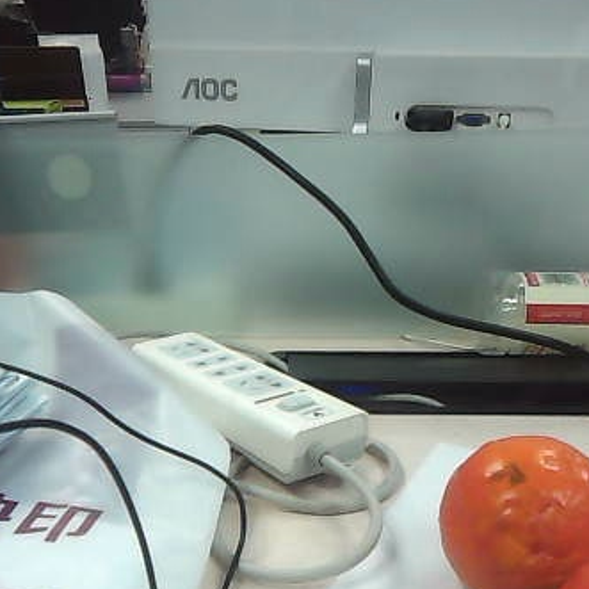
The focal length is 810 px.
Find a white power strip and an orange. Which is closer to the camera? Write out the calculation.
White power strip: at (282, 422), depth ≈ 45.1 cm
Orange: at (527, 513), depth ≈ 33.7 cm
Depths: 33.7 < 45.1
Closer: orange
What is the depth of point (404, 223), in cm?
65.6
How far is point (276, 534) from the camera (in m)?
0.429
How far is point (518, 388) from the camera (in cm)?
56.8
